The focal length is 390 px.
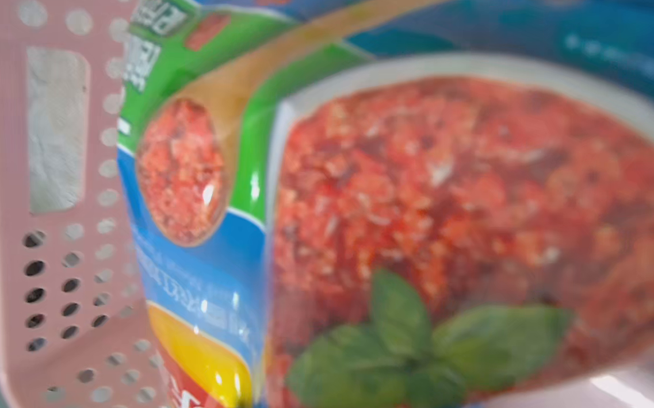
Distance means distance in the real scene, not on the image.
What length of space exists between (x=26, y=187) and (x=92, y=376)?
0.336 ft

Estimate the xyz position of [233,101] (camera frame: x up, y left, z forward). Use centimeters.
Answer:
(1.8, 1.7, 7.4)

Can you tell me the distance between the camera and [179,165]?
81 millimetres

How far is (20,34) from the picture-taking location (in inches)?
5.78

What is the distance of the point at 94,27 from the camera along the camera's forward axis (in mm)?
163

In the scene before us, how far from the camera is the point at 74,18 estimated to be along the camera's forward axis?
156mm

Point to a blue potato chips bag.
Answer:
(496,197)

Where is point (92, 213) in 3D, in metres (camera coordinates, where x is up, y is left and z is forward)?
(-0.005, 0.117, 0.201)

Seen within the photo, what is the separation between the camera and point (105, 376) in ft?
0.705

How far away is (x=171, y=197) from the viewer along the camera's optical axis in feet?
0.275

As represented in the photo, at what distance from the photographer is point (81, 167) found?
0.190 metres

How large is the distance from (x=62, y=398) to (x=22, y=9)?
0.558ft

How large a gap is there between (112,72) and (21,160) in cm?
5.0

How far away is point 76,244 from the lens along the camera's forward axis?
0.661 ft
